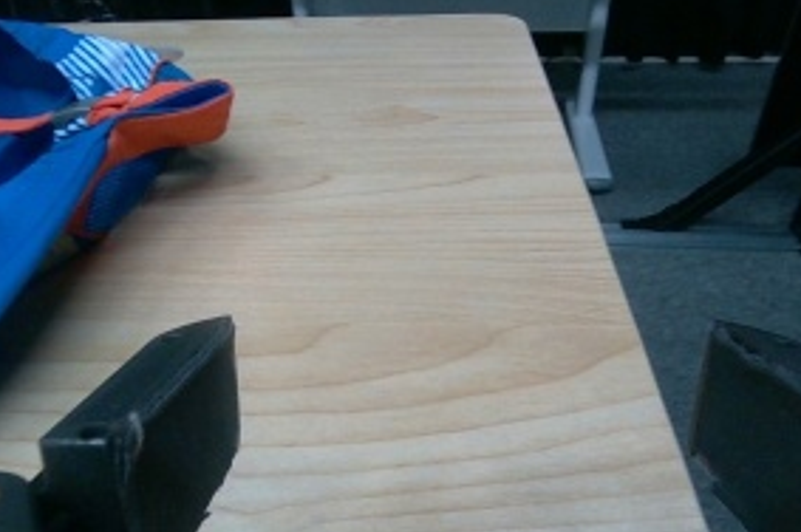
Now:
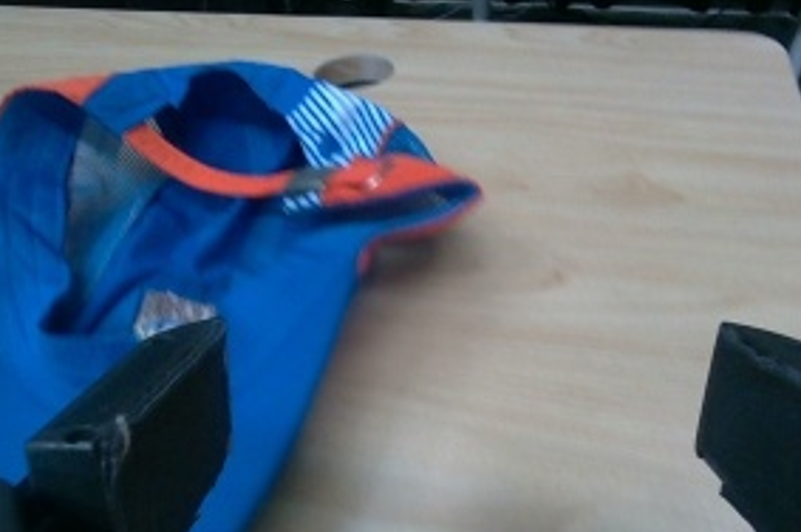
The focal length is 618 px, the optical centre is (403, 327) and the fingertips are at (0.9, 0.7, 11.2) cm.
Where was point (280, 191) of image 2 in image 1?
[47, 121]
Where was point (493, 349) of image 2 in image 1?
[264, 231]
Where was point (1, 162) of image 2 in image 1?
out of view
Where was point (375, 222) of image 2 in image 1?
[132, 128]
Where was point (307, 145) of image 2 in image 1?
[78, 88]
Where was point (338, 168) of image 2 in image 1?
[104, 98]
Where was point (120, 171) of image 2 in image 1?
out of view
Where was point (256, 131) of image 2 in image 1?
[34, 94]
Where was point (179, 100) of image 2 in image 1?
out of view
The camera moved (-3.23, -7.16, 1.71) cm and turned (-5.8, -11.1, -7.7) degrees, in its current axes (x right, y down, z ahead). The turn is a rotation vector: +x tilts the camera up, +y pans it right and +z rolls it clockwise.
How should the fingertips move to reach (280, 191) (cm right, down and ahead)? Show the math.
In image 1: (47, 121)
Lens distortion: small
With the camera's turn undone = (47, 121) rotated by (5.8, 11.1, 7.7) degrees = (213, 32)
Shift in y = 32 - 191 = -159 px
Pixels from centre = 32 - 327 = -295 px
Depth = (focal length · move down - pixels from centre · move ahead) / shift = (618 · (-7.16) - (-295) · 1.71) / (-159) = (-4424.88 - (-504.45)) / (-159) = -3920.43 / (-159) = 24.7 cm
Right of the camera = (x - centre x) · depth / focal length = (280 - 403) · 24.7 / 618 = -4.9 cm
Down from the camera = (y - centre y) · depth / focal length = (191 - 327) · 24.7 / 618 = -5.4 cm
Offset = (right, down, depth) - fingertips = (-4.9, -5.4, 24.7) - (0.9, 0.7, 11.2) = (-5.8, -6.1, 13.5) cm
If I closed now, would that point be between the fingertips? no
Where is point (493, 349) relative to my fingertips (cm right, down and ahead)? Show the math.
In image 1: (264, 231)
Lens distortion: small
With the camera's turn undone = (264, 231) rotated by (5.8, 11.1, 7.7) degrees = (402, 159)
Shift in y = 159 - 349 = -190 px
Pixels from centre = 159 - 327 = -168 px
Depth = (focal length · move down - pixels from centre · move ahead) / shift = (618 · (-7.16) - (-168) · 1.71) / (-190) = (-4424.88 - (-287.28)) / (-190) = -4137.6 / (-190) = 21.8 cm
Right of the camera = (x - centre x) · depth / focal length = (493 - 403) · 21.8 / 618 = 3.2 cm
Down from the camera = (y - centre y) · depth / focal length = (349 - 327) · 21.8 / 618 = 0.8 cm
Offset = (right, down, depth) - fingertips = (3.2, 0.8, 21.8) - (0.9, 0.7, 11.2) = (2.3, 0.1, 10.6) cm
If I closed now, would that point be between the fingertips? no
